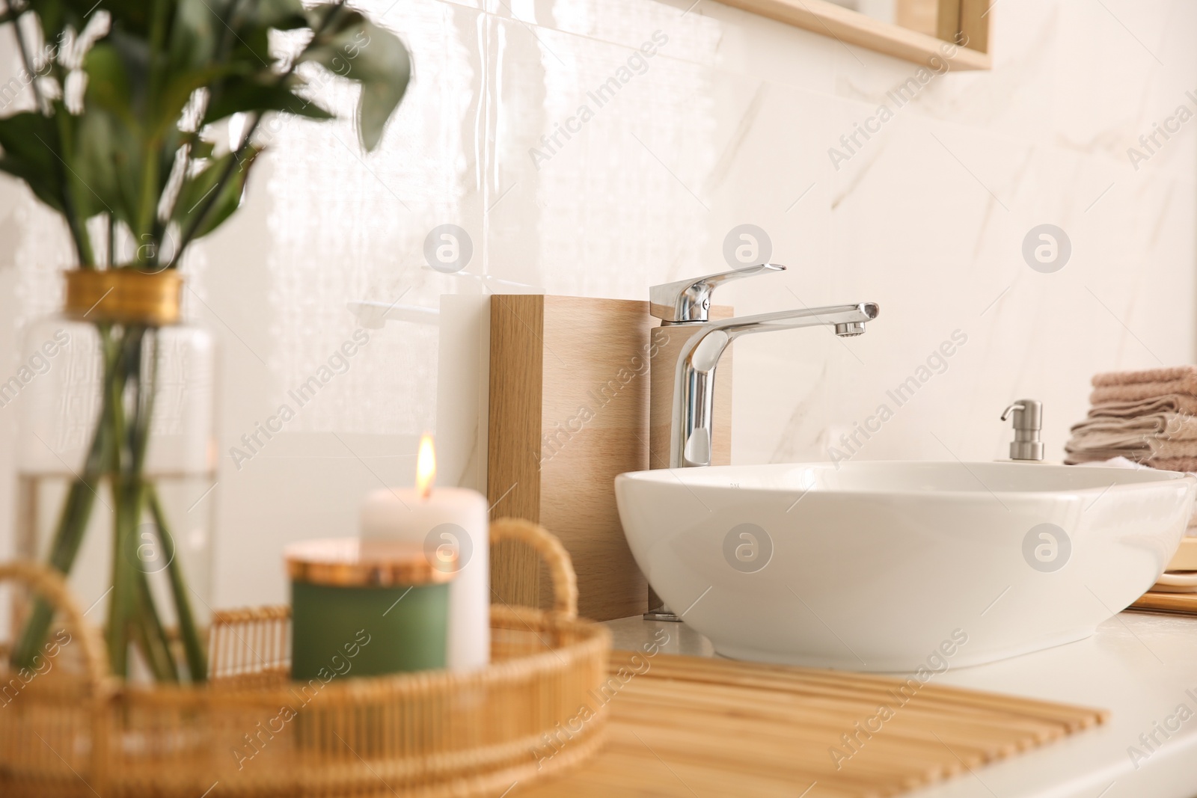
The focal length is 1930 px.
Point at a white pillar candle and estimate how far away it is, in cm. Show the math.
Position in the image: (436, 534)
Edge pixels: (422, 440), (488, 660)
Size in pixels = sqrt((488 - 422)^2 + (660 - 440)^2) = 230 px
Actual size: about 12.2 cm
Depth = focal length * actual size / size in pixels = 1930 * 12.2 / 230 = 102.4 cm
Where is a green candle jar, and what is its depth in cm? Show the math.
Position in the image: (366, 608)
Edge pixels: (291, 612), (448, 603)
Size in pixels = sqrt((448 - 291)^2 + (612 - 603)^2) = 157 px
Actual size: about 8.0 cm
Depth = focal length * actual size / size in pixels = 1930 * 8.0 / 157 = 98.3 cm
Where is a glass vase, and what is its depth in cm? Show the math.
Position in the image: (119, 470)
Edge pixels: (108, 273), (133, 675)
Size in pixels = sqrt((133 - 108)^2 + (675 - 273)^2) = 403 px
Actual size: about 20.2 cm
Depth = focal length * actual size / size in pixels = 1930 * 20.2 / 403 = 96.7 cm
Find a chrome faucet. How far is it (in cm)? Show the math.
Position in the image: (704, 364)
Edge pixels: (644, 615), (769, 263)
Size in pixels = sqrt((769 - 644)^2 + (615 - 263)^2) = 374 px
Actual size: about 30.2 cm
Depth = focal length * actual size / size in pixels = 1930 * 30.2 / 374 = 155.8 cm
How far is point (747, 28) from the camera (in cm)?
180.1
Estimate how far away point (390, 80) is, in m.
1.018
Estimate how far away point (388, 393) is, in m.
1.448
